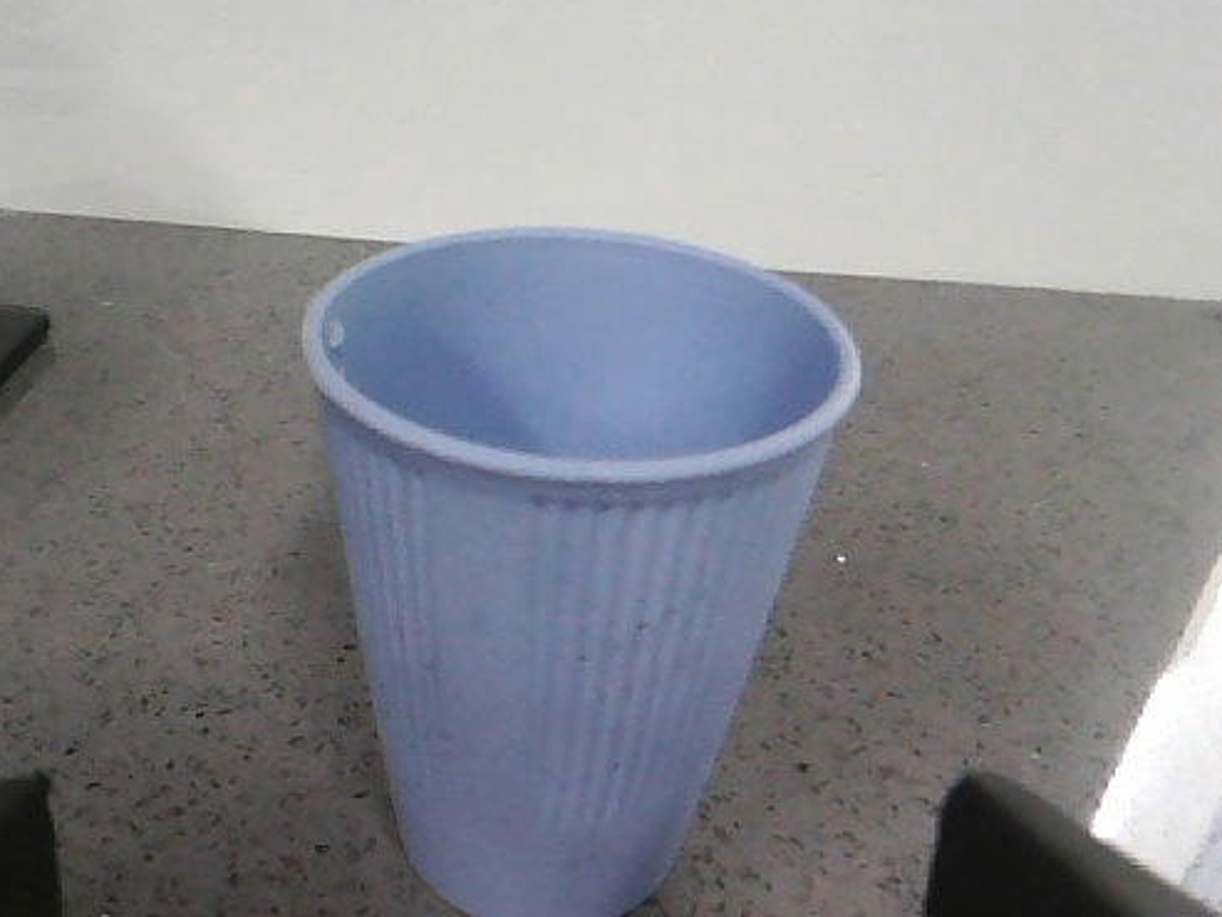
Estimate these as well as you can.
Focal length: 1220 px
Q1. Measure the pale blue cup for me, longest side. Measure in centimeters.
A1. Around 11.4 centimetres.

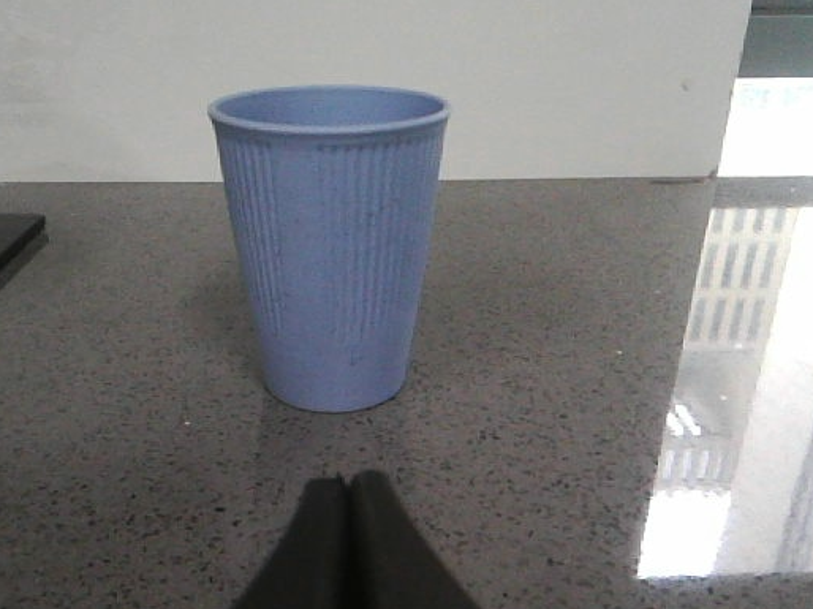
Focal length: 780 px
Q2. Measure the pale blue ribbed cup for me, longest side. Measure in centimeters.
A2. Around 12.4 centimetres.

